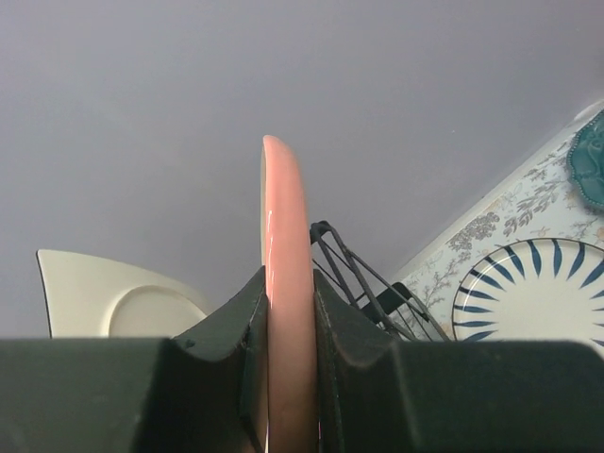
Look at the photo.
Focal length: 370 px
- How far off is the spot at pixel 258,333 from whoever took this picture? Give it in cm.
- roughly 8.4 centimeters
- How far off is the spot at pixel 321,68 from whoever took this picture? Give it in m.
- roughly 0.417 meters
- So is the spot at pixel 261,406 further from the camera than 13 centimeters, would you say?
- no
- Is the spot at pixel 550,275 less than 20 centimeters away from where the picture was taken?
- no
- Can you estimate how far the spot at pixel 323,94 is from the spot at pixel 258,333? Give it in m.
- roughly 0.396 meters
